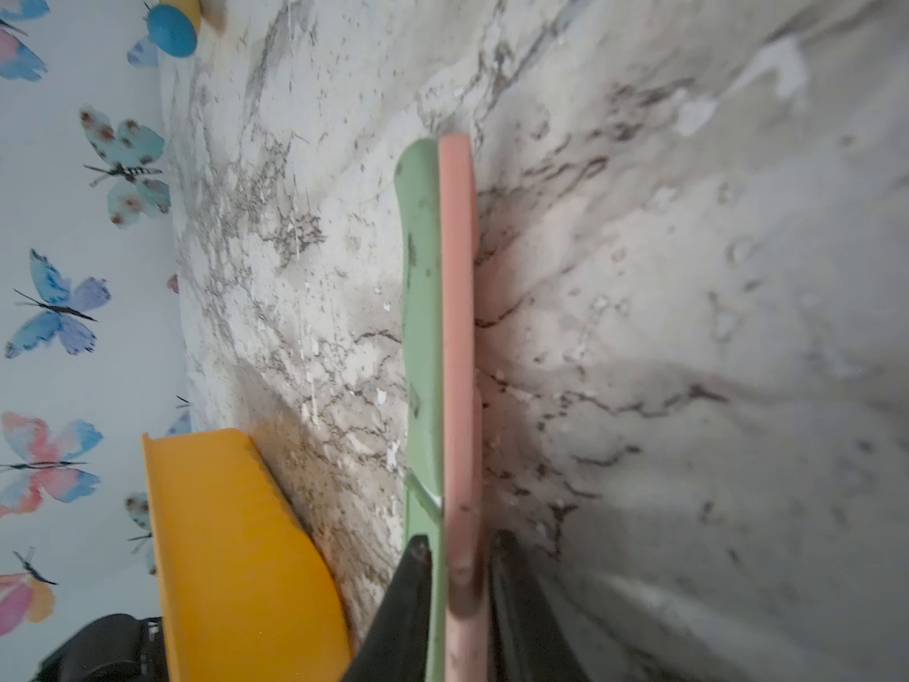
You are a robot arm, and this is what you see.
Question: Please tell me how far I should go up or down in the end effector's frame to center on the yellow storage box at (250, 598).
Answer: 7.7 centimetres down

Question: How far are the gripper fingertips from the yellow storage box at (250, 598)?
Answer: about 12.2 centimetres

